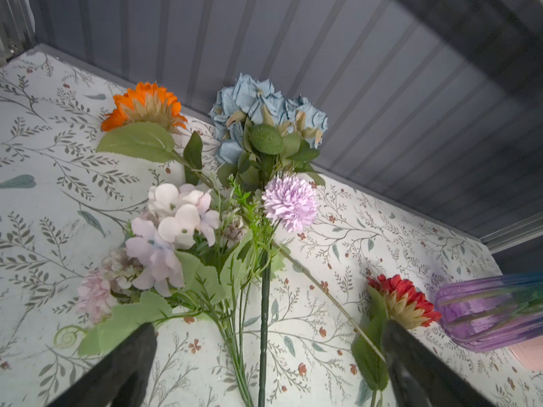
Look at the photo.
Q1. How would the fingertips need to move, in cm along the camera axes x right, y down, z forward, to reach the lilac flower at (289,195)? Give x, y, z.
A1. [2.2, -5.8, 13.9]

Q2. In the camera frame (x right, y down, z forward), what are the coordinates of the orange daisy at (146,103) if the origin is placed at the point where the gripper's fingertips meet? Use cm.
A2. [-15.6, -17.1, 20.0]

